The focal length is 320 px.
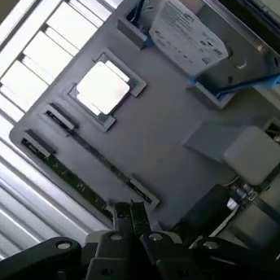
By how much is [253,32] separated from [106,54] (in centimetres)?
16.2

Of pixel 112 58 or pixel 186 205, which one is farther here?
pixel 186 205

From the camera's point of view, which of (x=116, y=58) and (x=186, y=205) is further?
(x=186, y=205)

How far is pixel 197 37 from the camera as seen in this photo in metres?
0.235

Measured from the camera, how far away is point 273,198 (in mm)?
356

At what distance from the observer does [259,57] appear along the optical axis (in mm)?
199

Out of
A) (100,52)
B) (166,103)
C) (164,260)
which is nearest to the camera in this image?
(164,260)

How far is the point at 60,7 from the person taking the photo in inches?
12.72

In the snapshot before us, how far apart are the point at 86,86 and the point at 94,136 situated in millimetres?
53

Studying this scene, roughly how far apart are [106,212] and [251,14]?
221mm

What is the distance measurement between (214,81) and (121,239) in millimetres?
209

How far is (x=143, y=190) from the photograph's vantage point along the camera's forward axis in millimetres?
319

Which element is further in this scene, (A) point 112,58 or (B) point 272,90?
(B) point 272,90

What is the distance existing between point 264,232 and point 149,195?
5.24 inches

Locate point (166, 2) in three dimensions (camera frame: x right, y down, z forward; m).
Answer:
(0.018, -0.096, 0.220)

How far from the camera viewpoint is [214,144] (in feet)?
0.813

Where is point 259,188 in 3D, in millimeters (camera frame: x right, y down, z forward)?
(95, 39, 273)

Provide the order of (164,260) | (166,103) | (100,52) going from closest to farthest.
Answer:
(164,260)
(100,52)
(166,103)

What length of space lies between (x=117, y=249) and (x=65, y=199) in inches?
9.76

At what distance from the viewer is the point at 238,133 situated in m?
0.210

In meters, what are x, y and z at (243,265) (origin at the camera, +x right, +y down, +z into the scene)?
(0.030, 0.036, 0.098)

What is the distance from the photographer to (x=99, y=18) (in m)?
0.328

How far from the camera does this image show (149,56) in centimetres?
32.9
